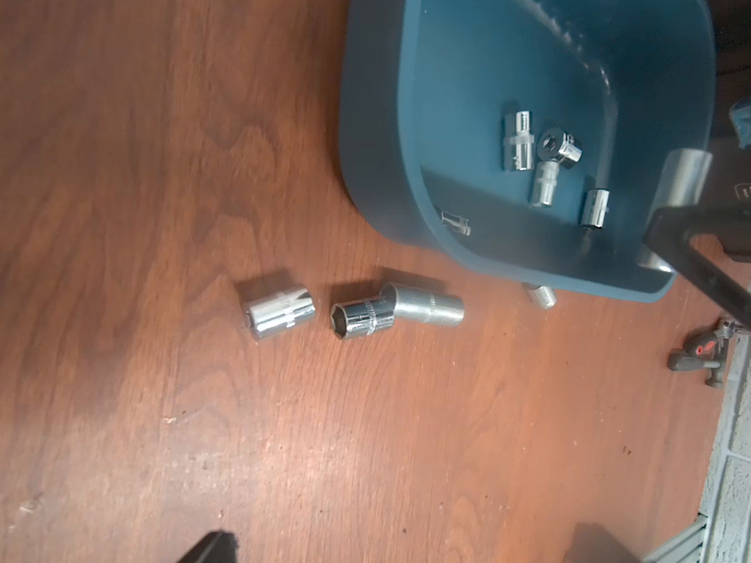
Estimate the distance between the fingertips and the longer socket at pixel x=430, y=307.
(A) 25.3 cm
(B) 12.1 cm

B

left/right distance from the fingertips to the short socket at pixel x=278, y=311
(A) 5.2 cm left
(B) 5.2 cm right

A

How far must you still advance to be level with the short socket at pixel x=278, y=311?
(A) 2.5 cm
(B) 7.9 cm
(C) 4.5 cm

B

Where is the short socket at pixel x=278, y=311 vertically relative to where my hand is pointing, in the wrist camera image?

1.6 cm up

